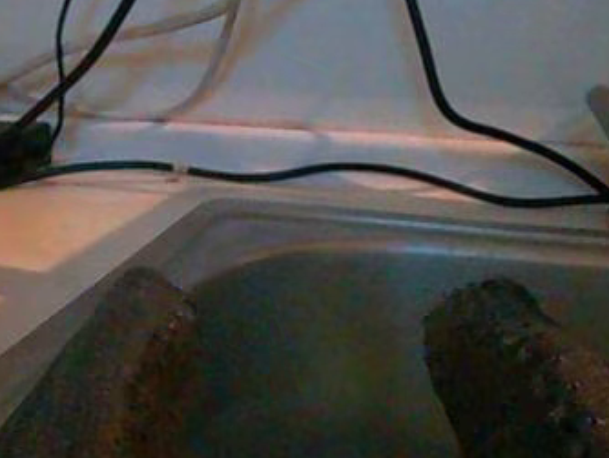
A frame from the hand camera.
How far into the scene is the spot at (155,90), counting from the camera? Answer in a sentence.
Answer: The camera sees the spot at (155,90) at a depth of 50.5 cm.
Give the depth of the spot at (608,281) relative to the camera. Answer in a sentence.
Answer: The spot at (608,281) sits 39.0 cm from the camera.
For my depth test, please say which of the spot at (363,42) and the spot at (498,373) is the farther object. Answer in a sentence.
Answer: Of the spot at (363,42) and the spot at (498,373), the one farther from the camera is the spot at (363,42).
